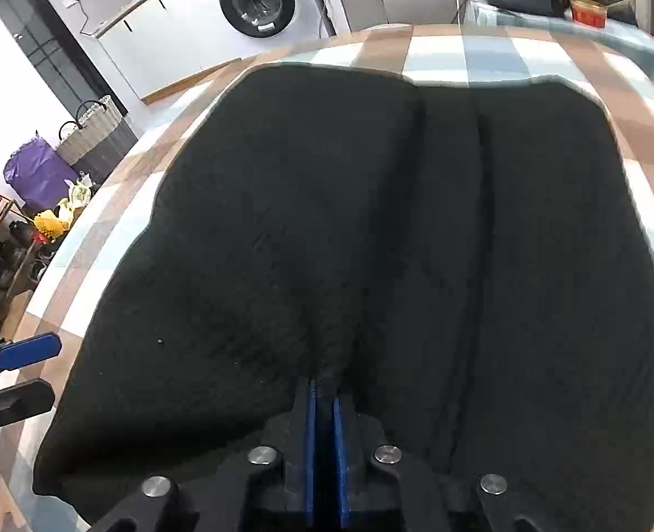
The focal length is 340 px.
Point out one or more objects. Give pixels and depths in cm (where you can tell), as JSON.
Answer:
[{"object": "purple bag", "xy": [35, 174]}, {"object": "woven grey-and-white basket", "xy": [99, 137], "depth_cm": 114.1}]

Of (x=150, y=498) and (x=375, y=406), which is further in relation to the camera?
(x=375, y=406)

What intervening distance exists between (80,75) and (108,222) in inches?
104.11

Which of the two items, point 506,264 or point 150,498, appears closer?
point 150,498

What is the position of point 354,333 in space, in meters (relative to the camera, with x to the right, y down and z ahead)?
(0.010, 0.024, 0.118)

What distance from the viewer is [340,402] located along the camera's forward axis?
0.094 metres

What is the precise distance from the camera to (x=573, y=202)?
12.8 centimetres

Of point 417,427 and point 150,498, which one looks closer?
point 150,498

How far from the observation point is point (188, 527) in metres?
0.049

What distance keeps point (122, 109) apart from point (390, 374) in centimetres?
302.9

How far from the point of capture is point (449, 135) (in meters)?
0.173

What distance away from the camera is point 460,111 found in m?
0.184

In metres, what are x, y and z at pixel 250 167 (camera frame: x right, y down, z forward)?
(-0.039, -0.051, 0.166)

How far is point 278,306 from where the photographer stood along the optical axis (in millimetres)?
126

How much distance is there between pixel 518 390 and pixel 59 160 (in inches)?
66.23

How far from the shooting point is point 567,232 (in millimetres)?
122

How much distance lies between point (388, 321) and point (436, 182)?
7.6 cm

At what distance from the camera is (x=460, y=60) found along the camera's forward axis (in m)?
0.280
